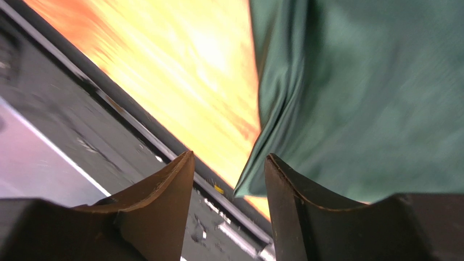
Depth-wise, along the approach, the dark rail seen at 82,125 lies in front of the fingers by 0.106 m.
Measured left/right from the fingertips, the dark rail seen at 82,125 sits 0.183 m left.
